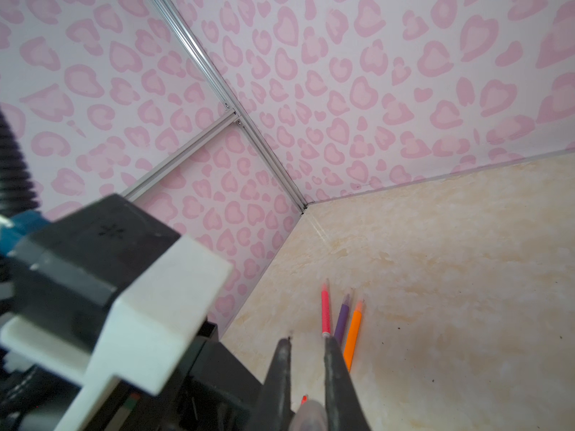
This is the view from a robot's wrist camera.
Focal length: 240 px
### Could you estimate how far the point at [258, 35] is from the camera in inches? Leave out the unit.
24.9

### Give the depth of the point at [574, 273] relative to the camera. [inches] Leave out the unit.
11.0

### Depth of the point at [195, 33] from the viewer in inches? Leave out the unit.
29.1

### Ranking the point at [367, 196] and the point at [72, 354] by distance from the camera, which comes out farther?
point at [367, 196]

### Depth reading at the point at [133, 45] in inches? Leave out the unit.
26.4

